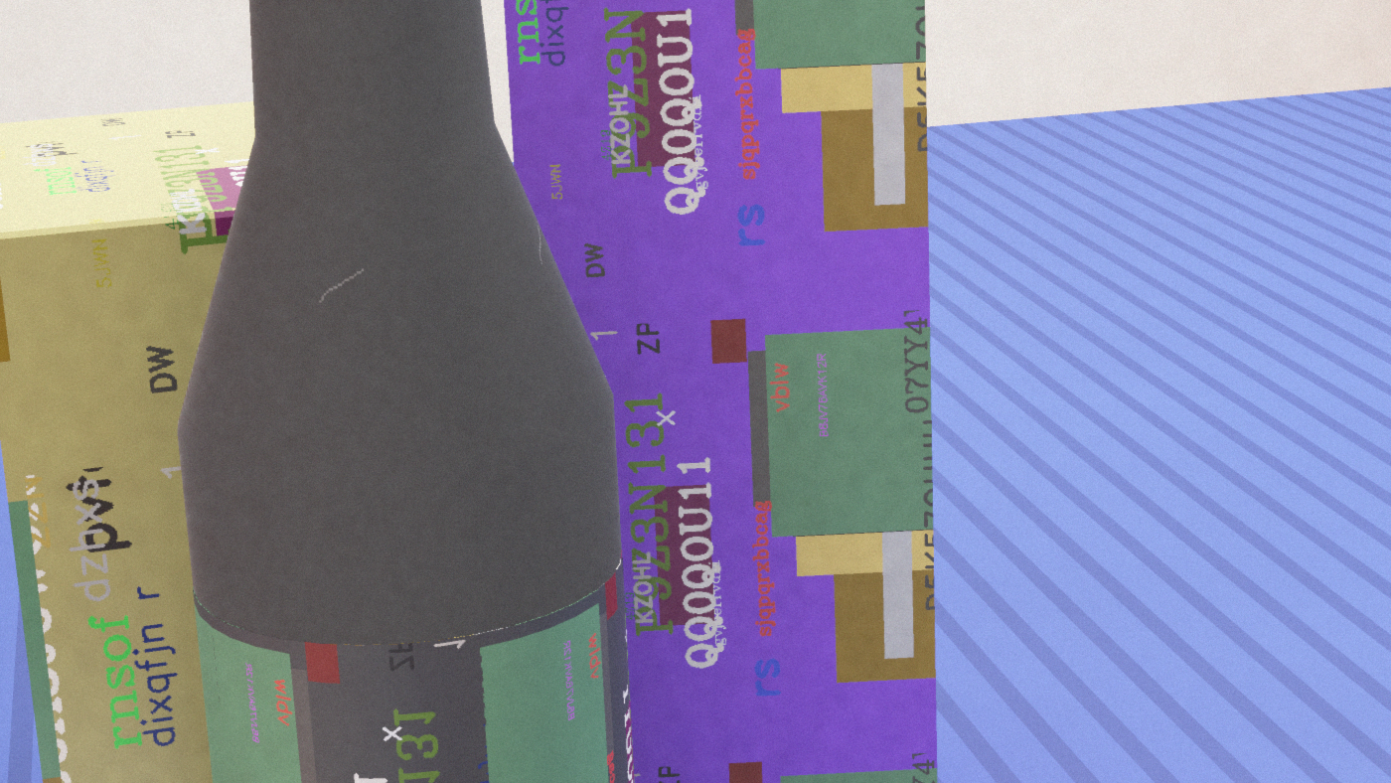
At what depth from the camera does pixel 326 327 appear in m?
0.333

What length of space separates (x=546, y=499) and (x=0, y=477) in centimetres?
48.4

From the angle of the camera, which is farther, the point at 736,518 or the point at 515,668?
the point at 736,518

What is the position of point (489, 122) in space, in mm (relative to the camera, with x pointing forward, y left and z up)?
(345, 27, 36)

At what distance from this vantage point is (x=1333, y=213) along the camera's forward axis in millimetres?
1045

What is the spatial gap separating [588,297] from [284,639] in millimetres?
84

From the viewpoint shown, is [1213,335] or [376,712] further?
[1213,335]

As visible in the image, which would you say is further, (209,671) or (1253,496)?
(1253,496)

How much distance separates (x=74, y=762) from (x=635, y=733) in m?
0.088

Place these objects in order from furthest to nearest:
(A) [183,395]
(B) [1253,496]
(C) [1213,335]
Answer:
(C) [1213,335], (B) [1253,496], (A) [183,395]

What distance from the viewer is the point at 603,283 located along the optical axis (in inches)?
15.69

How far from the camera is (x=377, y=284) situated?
0.332 m

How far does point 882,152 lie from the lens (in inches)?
15.51

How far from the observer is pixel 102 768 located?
15.71 inches

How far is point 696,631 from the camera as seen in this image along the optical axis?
41.5 centimetres

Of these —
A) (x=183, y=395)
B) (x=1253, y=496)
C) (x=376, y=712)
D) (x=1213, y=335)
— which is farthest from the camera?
(x=1213, y=335)

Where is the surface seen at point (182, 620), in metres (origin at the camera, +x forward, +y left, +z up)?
(0.396, 0.078, -0.035)

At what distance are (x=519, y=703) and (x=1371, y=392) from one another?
523 mm

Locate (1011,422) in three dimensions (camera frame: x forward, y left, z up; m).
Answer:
(0.797, -0.097, -0.010)

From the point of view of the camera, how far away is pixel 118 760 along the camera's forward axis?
39.9cm

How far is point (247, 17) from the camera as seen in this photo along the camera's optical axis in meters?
2.790

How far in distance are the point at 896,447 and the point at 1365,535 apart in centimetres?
31.9

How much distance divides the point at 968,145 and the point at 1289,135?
0.482ft
